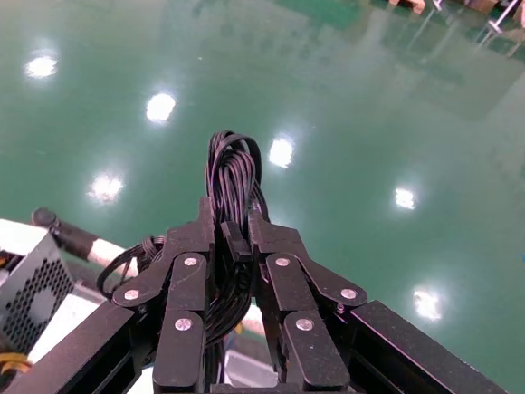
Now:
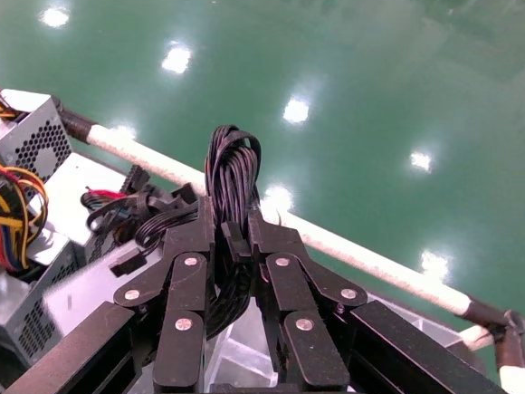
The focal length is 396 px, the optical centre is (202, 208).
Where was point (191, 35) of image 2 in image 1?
[174, 91]
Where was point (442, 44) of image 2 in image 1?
[416, 89]
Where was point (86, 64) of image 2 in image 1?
[69, 119]
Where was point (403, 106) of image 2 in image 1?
[385, 151]
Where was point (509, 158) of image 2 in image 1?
[491, 200]
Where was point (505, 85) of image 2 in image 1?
[478, 127]
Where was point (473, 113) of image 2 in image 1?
[453, 155]
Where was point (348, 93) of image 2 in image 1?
[331, 140]
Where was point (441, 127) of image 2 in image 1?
[424, 170]
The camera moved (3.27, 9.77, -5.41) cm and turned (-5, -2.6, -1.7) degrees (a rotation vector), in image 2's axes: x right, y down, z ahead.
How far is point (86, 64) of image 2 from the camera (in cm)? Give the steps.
Same point in image 1: (69, 119)
Lens distortion: small
Corrected for the turn = (69, 119) rotated by (5, 2.6, 1.7) degrees = (89, 80)
Parallax in y = 80 - 64 = 16 px
Pixels from centre = 80 - 208 = -128 px
Depth = (focal length * move down - pixels from centre * move ahead) / parallax = (396 * 9.77 - (-128) * (-5.41)) / 16 = (3868.92 - 692.48) / 16 = 3176.44 / 16 = 198.5 cm
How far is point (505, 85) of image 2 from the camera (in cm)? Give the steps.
Same point in image 1: (478, 127)
Lens distortion: small
Corrected for the turn = (478, 127) rotated by (5, 2.6, 1.7) degrees = (515, 96)
Parallax in y = 96 - 85 = 11 px
Pixels from centre = 96 - 208 = -112 px
Depth = (focal length * move down - pixels from centre * move ahead) / parallax = (396 * 9.77 - (-112) * (-5.41)) / 11 = (3868.92 - 605.92) / 11 = 3263 / 11 = 296.6 cm
